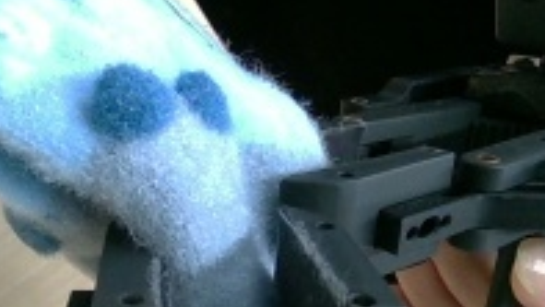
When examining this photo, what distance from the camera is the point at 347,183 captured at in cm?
10.9

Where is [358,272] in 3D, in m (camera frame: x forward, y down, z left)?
(0.076, 0.015, -0.010)

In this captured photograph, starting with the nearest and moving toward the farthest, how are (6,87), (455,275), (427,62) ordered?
(6,87) < (455,275) < (427,62)

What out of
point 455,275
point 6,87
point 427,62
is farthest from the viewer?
point 427,62

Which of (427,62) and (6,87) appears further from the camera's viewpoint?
(427,62)

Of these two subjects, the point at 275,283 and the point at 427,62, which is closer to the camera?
the point at 275,283

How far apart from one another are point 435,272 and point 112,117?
0.460 feet

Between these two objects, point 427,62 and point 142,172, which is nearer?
point 142,172

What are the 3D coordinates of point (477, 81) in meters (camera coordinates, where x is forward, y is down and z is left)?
(0.199, -0.021, -0.061)

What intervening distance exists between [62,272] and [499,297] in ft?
0.493

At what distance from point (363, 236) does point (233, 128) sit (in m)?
0.041

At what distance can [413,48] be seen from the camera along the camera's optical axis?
55.2cm

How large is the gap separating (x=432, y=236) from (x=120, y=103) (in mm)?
78

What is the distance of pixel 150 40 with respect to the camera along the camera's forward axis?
3.80 inches

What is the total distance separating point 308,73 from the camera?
1.886 feet

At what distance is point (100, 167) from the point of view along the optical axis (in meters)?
0.080

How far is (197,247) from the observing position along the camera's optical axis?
81mm

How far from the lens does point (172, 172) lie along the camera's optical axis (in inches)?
3.20

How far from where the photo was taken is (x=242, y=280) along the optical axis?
0.278ft

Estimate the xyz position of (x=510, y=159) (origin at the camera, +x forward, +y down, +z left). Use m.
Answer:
(0.141, 0.002, -0.050)

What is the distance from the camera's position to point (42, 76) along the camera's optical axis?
8.0 centimetres

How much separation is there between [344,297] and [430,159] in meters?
0.070

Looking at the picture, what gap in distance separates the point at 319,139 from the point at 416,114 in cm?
5.1
